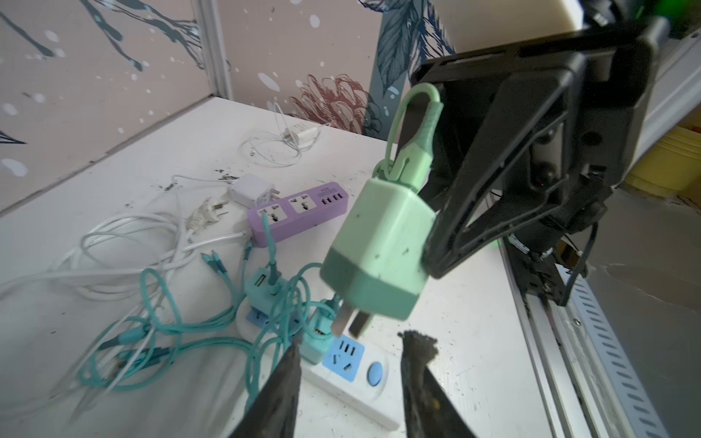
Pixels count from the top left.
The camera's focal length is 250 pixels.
**Verify: the spot at pixel x=447, y=350 has smaller depth from the camera than the spot at pixel x=213, y=177. Write 1 for yes and 0 for no.**
1

**Looking at this photo, what's the depth of the green plug near x=379, y=250? Use a full sentence.**
The green plug near x=379, y=250 is at a depth of 85 mm.

**If you stretched a string from the spot at pixel x=213, y=177 straight to the green plug near x=379, y=250, how long would it be? Use a full sentence.**
The spot at pixel x=213, y=177 and the green plug near x=379, y=250 are 448 mm apart.

**i need the depth for the spot at pixel x=372, y=256
Use a full sentence.**
From the lens, the spot at pixel x=372, y=256 is about 85 mm away.

**Could you estimate how far the spot at pixel x=128, y=134 is from the camera? Use a full sentence.**
From the viewpoint of this photo, the spot at pixel x=128, y=134 is 509 mm away.

**am i right that the spot at pixel x=70, y=159 is further from camera than the spot at pixel x=491, y=167
Write 1 for yes and 0 for no.**
1

